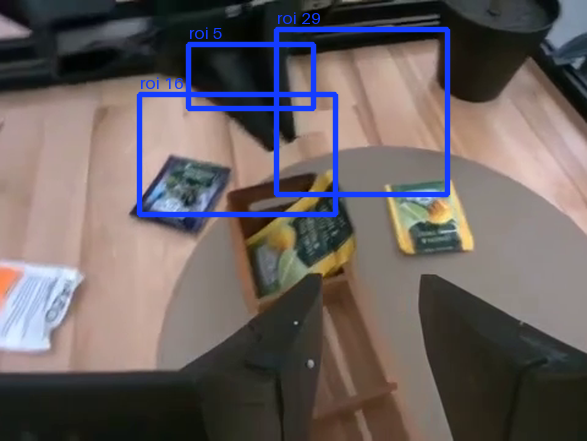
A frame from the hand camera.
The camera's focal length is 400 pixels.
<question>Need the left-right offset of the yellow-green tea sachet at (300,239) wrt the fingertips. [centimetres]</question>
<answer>left by 3.9 centimeters</answer>
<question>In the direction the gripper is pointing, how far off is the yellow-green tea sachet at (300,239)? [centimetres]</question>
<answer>~16.9 centimeters</answer>
